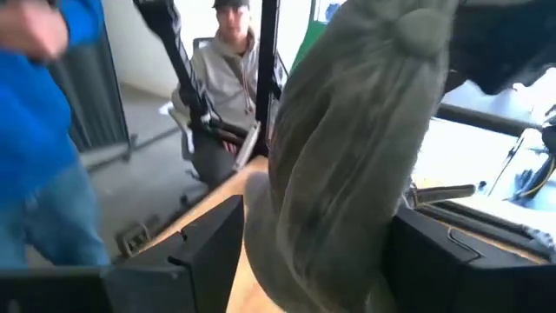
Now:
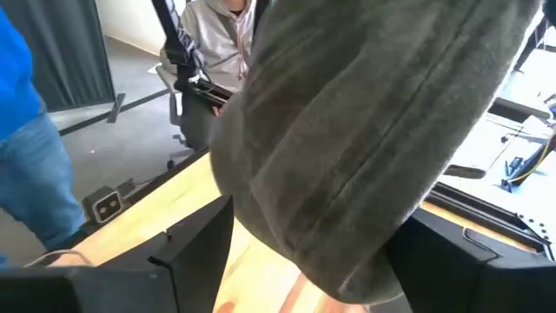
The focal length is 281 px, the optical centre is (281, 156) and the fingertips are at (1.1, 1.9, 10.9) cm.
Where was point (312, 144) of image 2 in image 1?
[308, 176]
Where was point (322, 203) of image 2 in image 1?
[316, 221]
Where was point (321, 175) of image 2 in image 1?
[315, 198]
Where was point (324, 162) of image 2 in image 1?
[316, 187]
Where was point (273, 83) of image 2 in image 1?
[287, 138]
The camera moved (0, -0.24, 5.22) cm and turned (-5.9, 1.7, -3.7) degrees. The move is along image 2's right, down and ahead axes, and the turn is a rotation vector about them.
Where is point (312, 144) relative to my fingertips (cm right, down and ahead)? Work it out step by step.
In image 1: (308, 176)
Lens distortion: small, but the shift is too small to rely on once the turn is undone
Depth ≈ 9.2 cm
Right of the camera = (x − centre x) × depth / focal length = (312 − 281) × 9.2 / 281 = 1.0 cm
Down from the camera = (y − centre y) × depth / focal length = (144 − 156) × 9.2 / 281 = -0.4 cm
Offset = (right, down, depth) − fingertips = (1.0, -0.4, 9.2) − (1.1, 1.9, 10.9) = (-0.1, -2.3, -1.7) cm
Between the fingers? no
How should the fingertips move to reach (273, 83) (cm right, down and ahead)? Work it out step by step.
In image 1: (287, 138)
Lens distortion: small, but the shift is too small to rely on once the turn is undone
Depth ≈ 10.2 cm
Right of the camera = (x − centre x) × depth / focal length = (273 − 281) × 10.2 / 281 = -0.3 cm
Down from the camera = (y − centre y) × depth / focal length = (83 − 156) × 10.2 / 281 = -2.6 cm
Offset = (right, down, depth) − fingertips = (-0.3, -2.6, 10.2) − (1.1, 1.9, 10.9) = (-1.4, -4.5, -0.7) cm
Between the fingers? no
